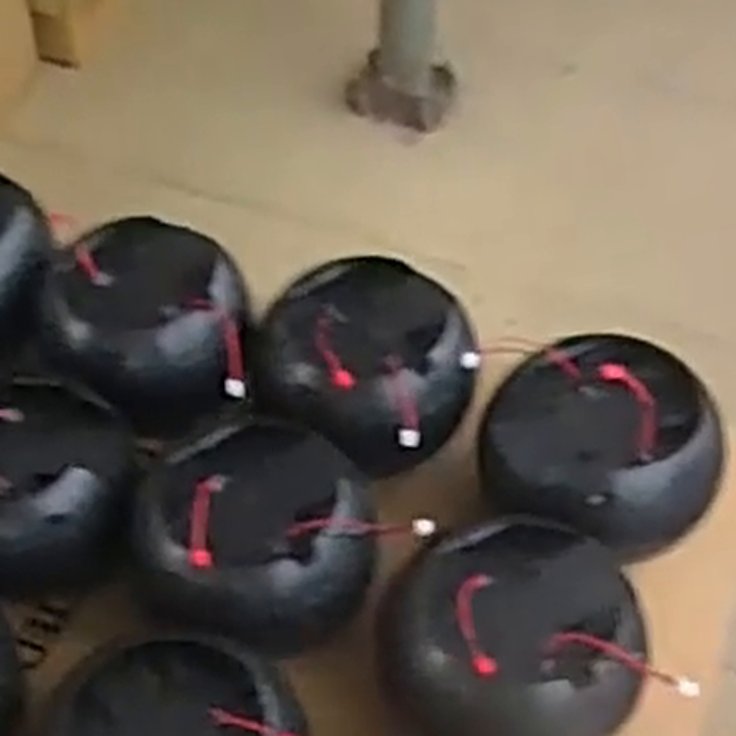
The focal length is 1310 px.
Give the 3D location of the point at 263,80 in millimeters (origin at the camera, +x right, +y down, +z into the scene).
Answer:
(-164, -432, 2072)

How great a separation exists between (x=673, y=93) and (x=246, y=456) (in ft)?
5.239

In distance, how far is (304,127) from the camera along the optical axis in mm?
2009

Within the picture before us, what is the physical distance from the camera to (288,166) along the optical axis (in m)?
1.942

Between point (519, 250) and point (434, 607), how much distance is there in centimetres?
133.0

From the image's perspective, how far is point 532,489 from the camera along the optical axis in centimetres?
70.8

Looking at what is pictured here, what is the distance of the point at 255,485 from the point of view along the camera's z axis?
685 mm

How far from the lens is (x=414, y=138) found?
2.028 metres

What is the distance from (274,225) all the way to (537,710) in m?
1.329

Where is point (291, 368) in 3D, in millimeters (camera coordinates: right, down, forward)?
(-43, 1, 741)

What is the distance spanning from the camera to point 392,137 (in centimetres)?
203.1

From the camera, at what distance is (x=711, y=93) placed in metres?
2.139

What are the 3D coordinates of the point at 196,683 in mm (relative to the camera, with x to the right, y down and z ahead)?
(-80, 148, 599)

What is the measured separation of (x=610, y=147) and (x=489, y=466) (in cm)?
142.0

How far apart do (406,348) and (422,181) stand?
1.245 metres

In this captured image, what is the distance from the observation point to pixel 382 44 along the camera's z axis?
1985mm

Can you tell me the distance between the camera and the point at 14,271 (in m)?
0.788
